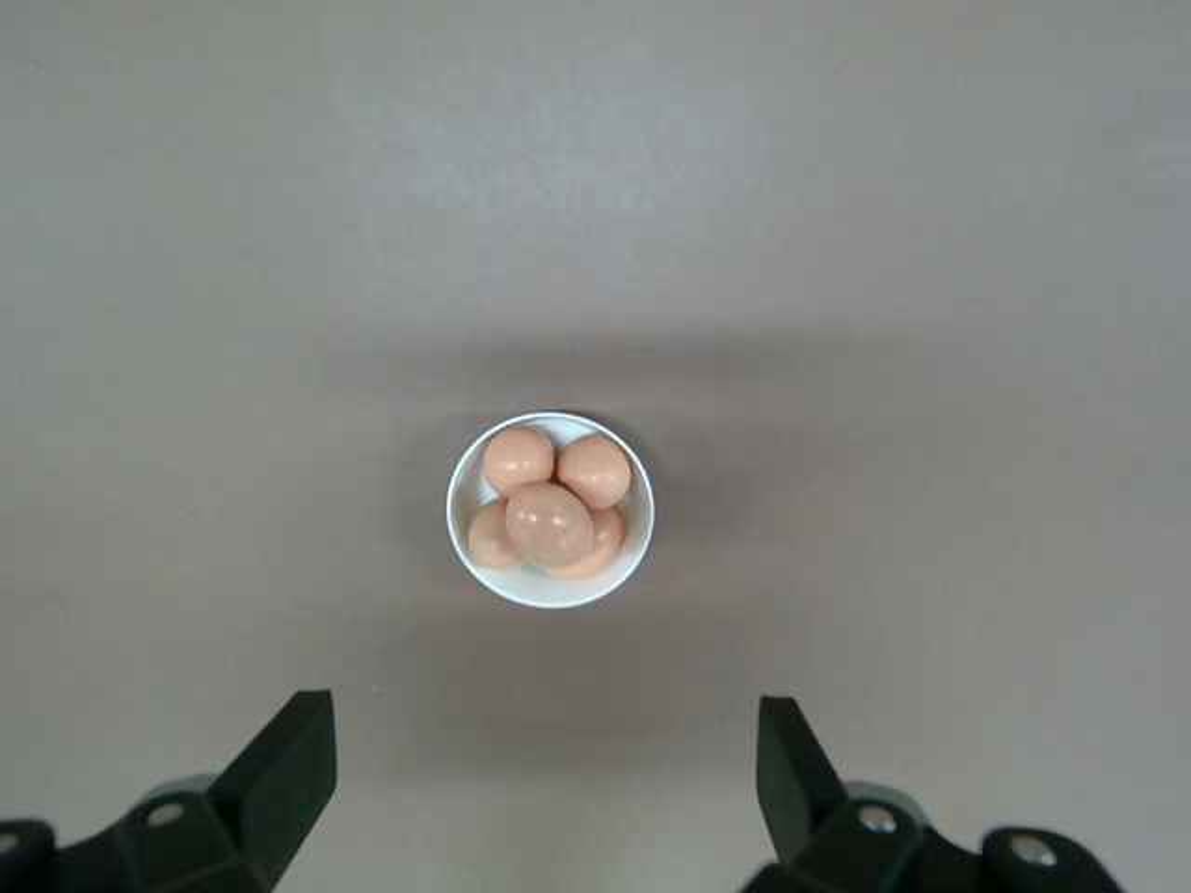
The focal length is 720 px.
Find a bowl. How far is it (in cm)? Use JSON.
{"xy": [527, 585], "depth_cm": 43.1}
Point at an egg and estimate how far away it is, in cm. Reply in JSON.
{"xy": [551, 531], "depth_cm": 39.1}
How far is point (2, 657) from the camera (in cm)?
48.4
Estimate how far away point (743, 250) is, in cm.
41.9
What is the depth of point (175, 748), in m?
0.505
